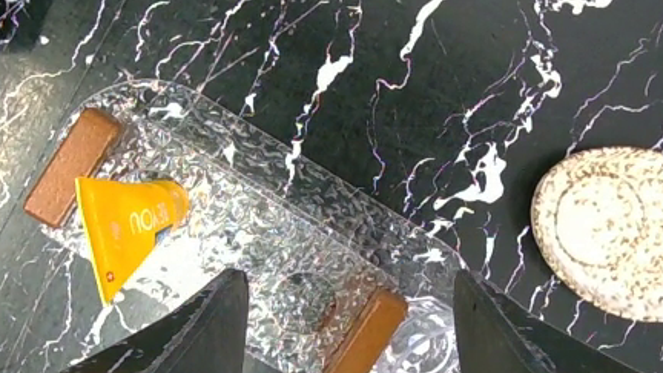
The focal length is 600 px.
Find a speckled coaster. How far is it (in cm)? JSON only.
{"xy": [636, 231], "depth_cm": 42.1}
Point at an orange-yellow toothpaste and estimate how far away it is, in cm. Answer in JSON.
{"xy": [122, 229], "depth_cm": 23.4}
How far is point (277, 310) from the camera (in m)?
0.320
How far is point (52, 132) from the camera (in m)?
0.356
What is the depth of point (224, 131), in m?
0.370
